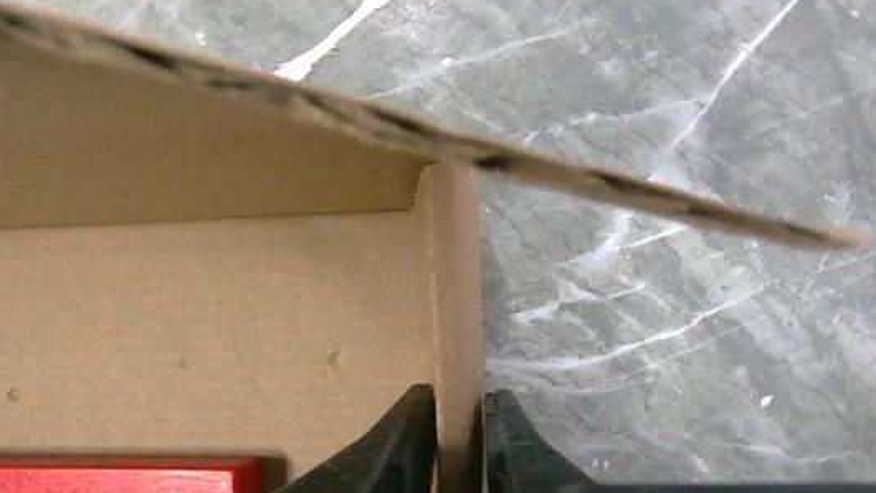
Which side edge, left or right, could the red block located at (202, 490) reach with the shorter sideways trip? Left
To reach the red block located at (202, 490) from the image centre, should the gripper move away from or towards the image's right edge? Away from
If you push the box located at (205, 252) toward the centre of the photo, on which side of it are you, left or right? Left
